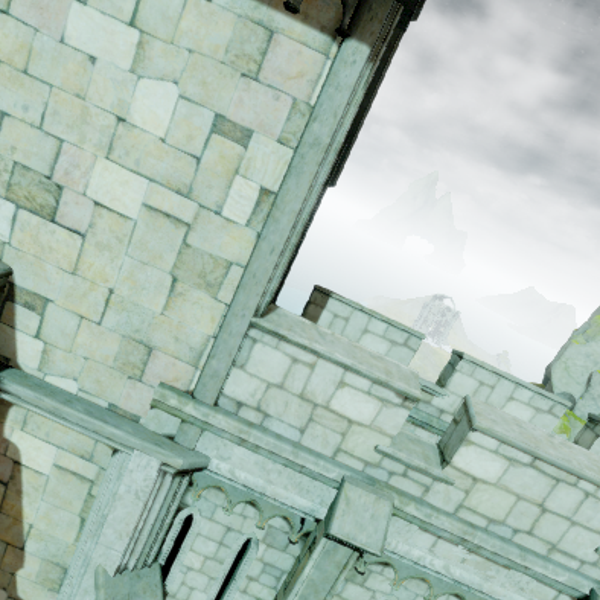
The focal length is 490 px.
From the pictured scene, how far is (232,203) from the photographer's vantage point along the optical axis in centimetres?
543

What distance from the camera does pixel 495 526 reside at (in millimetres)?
5945

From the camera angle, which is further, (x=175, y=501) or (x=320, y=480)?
(x=175, y=501)

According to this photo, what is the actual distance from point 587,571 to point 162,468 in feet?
18.0

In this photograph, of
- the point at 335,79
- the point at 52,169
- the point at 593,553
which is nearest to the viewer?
the point at 335,79

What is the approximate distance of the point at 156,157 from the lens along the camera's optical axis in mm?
5387

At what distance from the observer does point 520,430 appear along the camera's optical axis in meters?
5.96

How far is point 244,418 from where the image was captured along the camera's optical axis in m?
5.91

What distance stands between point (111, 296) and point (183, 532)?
6814 mm

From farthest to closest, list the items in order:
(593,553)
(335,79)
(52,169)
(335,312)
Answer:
(335,312) > (593,553) > (52,169) > (335,79)

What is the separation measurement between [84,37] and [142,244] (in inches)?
84.3

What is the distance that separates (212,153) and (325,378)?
2818 mm

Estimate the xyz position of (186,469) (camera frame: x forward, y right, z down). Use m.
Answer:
(5.92, -1.43, 2.15)

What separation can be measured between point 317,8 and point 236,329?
3.36 m

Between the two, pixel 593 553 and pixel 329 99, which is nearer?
pixel 329 99

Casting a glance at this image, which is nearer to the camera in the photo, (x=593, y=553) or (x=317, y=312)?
(x=593, y=553)

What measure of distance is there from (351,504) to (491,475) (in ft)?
5.83

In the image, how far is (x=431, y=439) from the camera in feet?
30.8

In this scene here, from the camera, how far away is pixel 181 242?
5.55 metres

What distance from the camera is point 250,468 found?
6.02 metres

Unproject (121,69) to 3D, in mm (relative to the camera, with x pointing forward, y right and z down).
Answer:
(5242, -1872, -2371)

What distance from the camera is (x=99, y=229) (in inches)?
220

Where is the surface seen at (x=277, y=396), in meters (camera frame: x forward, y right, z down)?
(5.83, -0.28, 1.19)
